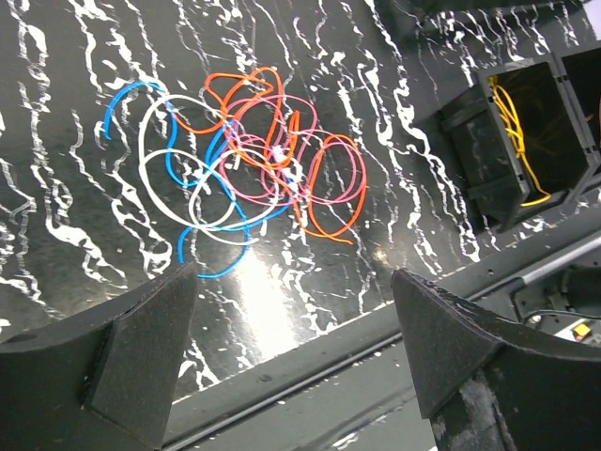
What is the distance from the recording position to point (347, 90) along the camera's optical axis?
428 millimetres

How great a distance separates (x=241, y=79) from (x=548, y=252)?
46.6 cm

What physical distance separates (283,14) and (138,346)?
426mm

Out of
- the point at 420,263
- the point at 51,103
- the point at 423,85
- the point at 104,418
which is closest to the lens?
the point at 104,418

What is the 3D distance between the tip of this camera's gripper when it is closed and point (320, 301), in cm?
24.1

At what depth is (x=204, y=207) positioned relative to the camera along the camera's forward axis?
361 mm

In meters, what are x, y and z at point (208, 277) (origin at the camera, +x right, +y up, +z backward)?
(-0.089, -0.047, -0.351)

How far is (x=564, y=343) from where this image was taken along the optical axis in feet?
0.252

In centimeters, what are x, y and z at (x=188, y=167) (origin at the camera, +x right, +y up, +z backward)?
(-11.3, 6.1, -36.2)

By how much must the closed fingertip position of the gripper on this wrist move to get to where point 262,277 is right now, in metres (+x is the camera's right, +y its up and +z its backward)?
(-0.038, -0.030, -0.219)

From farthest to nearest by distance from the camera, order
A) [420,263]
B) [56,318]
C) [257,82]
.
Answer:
[420,263] > [257,82] > [56,318]

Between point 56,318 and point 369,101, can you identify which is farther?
point 369,101

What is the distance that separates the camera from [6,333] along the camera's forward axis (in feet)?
0.984

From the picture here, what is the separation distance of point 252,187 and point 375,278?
166 mm

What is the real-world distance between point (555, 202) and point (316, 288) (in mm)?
327

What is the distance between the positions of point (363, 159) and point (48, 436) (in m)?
0.392

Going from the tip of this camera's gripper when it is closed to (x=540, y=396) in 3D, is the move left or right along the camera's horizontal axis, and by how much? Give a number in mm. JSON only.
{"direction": "right", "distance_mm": 43}

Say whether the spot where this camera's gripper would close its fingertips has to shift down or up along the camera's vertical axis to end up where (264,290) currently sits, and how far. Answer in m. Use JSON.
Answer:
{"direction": "down", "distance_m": 0.043}

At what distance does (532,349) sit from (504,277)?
0.466 meters

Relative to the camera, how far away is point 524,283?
46.1 cm

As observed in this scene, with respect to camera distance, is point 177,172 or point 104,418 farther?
point 177,172

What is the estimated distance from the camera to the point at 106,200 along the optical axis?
0.336 m

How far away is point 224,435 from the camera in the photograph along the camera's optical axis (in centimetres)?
33.6

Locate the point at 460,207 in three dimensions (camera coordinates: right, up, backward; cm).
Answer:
(19.6, 2.7, -45.1)

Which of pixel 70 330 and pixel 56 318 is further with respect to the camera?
pixel 56 318

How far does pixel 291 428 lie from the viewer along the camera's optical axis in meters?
0.353

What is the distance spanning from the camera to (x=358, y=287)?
39.7 centimetres
